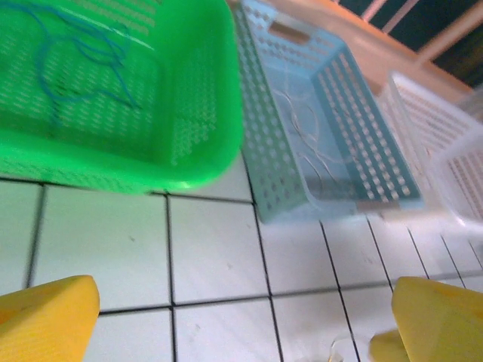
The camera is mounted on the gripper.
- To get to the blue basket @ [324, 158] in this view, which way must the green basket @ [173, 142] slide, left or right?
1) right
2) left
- 1)
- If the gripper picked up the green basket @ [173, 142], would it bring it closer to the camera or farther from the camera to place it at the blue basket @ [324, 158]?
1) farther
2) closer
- 1)
